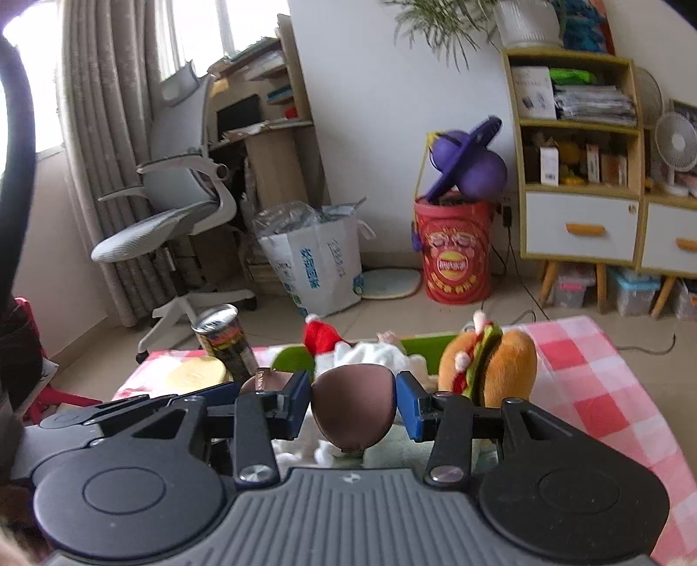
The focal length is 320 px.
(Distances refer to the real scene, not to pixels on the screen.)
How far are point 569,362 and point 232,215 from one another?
1.13 m

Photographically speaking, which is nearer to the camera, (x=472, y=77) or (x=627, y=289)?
(x=627, y=289)

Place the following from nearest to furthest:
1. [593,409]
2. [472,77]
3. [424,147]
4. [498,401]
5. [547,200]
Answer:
[498,401] < [593,409] < [547,200] < [472,77] < [424,147]

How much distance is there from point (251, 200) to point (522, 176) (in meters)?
0.94

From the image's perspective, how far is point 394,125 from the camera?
1067 mm

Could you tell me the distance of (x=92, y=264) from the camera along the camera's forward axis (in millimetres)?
1264

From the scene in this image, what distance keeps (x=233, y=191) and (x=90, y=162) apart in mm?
778

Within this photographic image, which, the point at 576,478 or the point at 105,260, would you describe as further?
the point at 105,260

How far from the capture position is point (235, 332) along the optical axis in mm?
327

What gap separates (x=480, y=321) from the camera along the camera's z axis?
236 mm

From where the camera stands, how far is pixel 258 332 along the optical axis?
1163mm

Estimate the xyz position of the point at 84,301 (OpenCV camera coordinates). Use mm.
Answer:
(-1378, -7, 1267)

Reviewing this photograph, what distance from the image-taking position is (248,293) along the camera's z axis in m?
1.31

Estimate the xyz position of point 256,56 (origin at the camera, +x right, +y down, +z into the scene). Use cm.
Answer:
(-43.5, -113.7, 114.1)

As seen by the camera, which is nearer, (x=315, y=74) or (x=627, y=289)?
(x=627, y=289)

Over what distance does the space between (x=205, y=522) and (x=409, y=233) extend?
1294 millimetres

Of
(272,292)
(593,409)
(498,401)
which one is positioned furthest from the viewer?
(272,292)

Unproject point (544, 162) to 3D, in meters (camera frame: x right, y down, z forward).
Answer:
(0.525, -0.380, 0.707)

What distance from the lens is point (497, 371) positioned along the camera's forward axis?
20.3 cm

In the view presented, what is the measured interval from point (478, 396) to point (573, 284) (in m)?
0.89

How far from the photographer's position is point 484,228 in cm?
95.7

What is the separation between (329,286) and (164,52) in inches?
73.24

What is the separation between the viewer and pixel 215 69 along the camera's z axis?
4.066 ft
